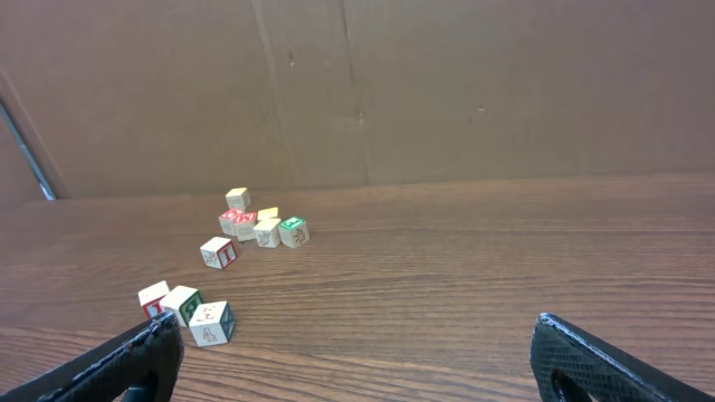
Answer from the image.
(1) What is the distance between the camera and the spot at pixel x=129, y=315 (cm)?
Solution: Estimated at 42 cm.
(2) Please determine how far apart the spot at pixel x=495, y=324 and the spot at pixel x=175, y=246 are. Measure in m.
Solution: About 0.47 m apart.
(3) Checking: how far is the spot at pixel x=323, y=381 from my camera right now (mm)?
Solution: 301 mm, roughly.
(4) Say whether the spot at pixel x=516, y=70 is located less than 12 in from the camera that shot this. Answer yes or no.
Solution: no
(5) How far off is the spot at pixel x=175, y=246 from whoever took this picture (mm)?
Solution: Estimated at 557 mm.
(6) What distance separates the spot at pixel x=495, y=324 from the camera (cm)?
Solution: About 33 cm.
